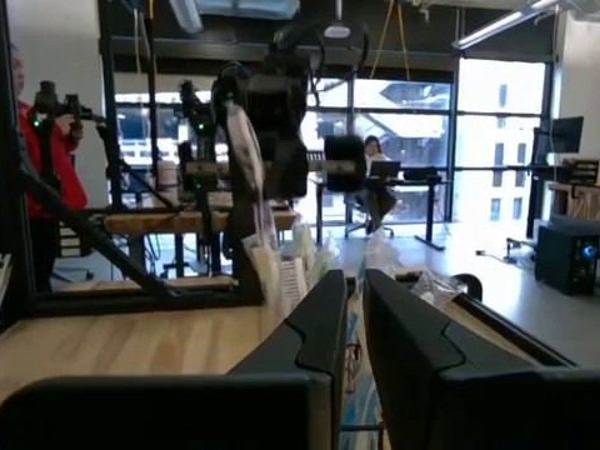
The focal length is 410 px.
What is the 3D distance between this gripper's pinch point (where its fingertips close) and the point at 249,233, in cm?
56.3

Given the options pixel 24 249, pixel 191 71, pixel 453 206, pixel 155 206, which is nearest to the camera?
pixel 24 249

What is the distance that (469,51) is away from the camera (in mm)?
4461

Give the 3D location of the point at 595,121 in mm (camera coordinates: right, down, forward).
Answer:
(3377, -1177, 4424)

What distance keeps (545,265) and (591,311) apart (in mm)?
590

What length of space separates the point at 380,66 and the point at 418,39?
510 mm

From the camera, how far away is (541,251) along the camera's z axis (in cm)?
319.5

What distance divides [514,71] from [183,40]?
3.66 meters

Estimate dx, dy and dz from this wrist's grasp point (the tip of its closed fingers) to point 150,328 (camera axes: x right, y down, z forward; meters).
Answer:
(-0.241, 0.138, 0.520)

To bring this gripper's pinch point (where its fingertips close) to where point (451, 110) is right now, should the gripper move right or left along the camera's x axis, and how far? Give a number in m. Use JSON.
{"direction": "right", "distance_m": 1.720}

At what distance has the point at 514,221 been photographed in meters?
4.72

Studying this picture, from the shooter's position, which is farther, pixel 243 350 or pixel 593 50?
pixel 593 50

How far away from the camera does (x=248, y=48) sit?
4097 mm

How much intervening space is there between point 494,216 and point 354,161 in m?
4.88

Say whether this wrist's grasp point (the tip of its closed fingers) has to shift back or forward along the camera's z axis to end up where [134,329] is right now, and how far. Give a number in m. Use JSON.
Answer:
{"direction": "forward", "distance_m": 0.515}

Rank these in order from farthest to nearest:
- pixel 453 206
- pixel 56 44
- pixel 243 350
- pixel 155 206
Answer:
1. pixel 453 206
2. pixel 56 44
3. pixel 155 206
4. pixel 243 350

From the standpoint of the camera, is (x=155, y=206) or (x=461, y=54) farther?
(x=461, y=54)

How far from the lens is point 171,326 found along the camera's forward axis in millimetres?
632

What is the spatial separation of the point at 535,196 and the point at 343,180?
4308mm

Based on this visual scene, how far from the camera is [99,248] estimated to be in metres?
0.66

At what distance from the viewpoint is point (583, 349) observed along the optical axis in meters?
2.12

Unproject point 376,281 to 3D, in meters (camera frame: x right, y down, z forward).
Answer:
(0.018, 0.013, 0.095)

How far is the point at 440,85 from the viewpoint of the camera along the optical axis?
4.50 metres

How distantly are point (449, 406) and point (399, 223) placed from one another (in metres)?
4.63

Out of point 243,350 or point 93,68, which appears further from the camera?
point 93,68

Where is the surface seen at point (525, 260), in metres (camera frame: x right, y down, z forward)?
(2.109, 0.333, 3.686)

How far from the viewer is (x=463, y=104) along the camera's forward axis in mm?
4552
